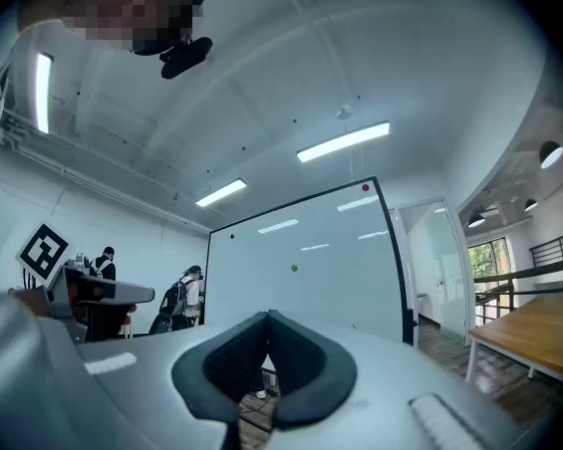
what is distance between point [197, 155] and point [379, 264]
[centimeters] Looks like 329.5 cm.
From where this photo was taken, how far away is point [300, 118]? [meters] Somewhere near 2.232 m.
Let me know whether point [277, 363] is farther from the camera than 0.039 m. yes
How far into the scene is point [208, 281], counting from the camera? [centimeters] Roughly 97.4 cm.
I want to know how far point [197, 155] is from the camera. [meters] 2.614 m from the camera.
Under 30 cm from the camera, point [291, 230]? no
